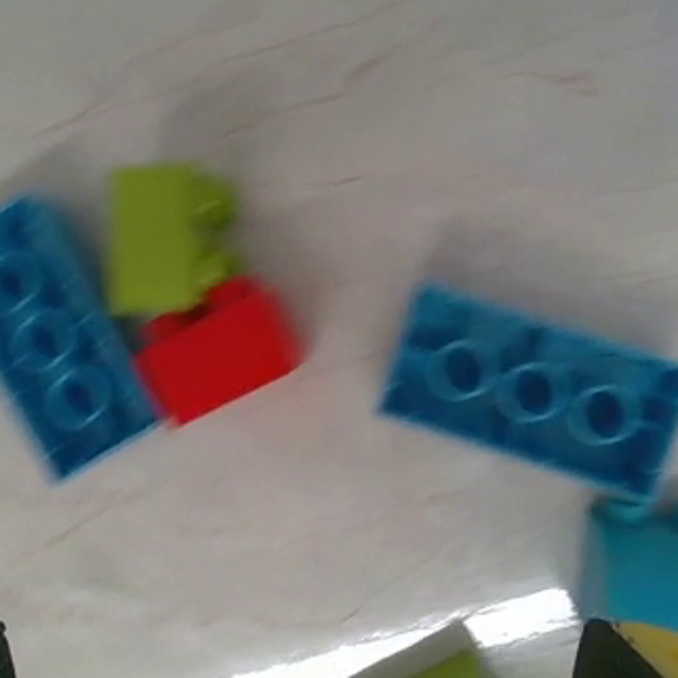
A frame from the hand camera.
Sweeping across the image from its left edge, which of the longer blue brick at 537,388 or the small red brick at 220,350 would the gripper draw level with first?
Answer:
The small red brick
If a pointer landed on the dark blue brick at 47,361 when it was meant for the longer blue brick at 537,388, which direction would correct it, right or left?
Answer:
Right
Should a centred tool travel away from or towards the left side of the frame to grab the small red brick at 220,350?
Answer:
Towards
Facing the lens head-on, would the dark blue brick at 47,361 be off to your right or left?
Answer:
Right
